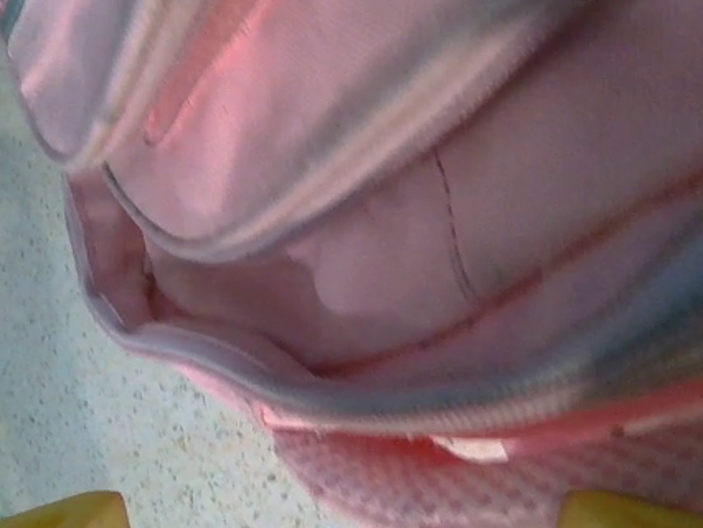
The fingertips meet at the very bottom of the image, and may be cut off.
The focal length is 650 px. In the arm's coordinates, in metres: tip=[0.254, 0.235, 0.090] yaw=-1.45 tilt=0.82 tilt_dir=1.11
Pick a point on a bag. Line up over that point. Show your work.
Bag: at (467, 175)
Going straight down, the gripper lands at: (417, 489)
Offset right in the picture ≈ 0.006 m
Offset up in the picture ≈ 0.052 m
Picture right, in the arm's axes = (cos(yaw), sin(yaw)) = (cos(-1.45), sin(-1.45)) = (0.121, -0.993)
Picture up, in the arm's axes = (-sin(yaw), cos(yaw)) = (0.993, 0.121)
Move = offset right × picture right + offset up × picture up = 0.006 × (0.121, -0.993) + 0.052 × (0.993, 0.121) = (0.052, 0.000) m
New position = tip + move = (0.254, 0.235) + (0.052, 0.000) = (0.306, 0.235) m
Length of the move = √(0.052² + 0.000²) = 0.052 m
Lined up before moving (within 0.02 m)? 0.052 ≥ 0.02, so no
